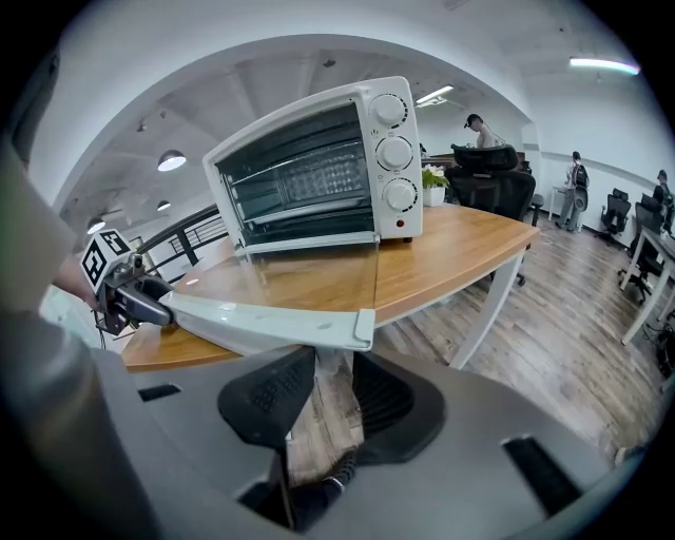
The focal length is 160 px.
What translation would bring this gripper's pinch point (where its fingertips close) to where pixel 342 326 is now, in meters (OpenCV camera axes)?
(0.011, -0.011, 0.003)

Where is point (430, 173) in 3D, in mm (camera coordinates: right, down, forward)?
(325, -327, 457)

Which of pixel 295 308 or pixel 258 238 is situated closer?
pixel 295 308

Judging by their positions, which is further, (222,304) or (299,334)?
(222,304)

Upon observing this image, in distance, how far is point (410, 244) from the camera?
0.283 m

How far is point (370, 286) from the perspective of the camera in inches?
7.91

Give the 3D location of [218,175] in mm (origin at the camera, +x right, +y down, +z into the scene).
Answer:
(-270, -212, 286)

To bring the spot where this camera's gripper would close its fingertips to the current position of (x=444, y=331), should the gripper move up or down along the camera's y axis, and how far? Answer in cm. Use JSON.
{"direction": "down", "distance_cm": 35.6}

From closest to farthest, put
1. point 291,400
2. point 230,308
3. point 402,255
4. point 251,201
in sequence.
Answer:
point 291,400
point 230,308
point 402,255
point 251,201

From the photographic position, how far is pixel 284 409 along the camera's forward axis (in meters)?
0.073

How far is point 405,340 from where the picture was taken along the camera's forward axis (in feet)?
2.955

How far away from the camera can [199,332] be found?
155 millimetres

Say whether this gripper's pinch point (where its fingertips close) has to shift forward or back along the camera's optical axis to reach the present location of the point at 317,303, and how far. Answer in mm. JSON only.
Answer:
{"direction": "forward", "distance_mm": 84}

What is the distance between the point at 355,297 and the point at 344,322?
76mm

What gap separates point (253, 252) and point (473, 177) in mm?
1134

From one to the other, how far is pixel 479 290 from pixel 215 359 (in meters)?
1.614

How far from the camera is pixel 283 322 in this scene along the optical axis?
0.117m

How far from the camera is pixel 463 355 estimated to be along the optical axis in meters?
0.551

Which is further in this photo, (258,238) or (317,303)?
(258,238)

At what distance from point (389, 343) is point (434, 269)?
868mm

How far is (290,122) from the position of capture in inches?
8.16

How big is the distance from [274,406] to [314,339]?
0.049 m

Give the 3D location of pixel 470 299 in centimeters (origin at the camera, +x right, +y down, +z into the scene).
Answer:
(104.5, 24.2, 101.4)

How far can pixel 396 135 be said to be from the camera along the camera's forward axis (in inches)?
7.03

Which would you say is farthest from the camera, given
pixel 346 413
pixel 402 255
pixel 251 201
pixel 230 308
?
pixel 346 413

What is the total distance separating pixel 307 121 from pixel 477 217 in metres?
0.478

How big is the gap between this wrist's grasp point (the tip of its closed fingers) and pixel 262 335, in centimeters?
5.3
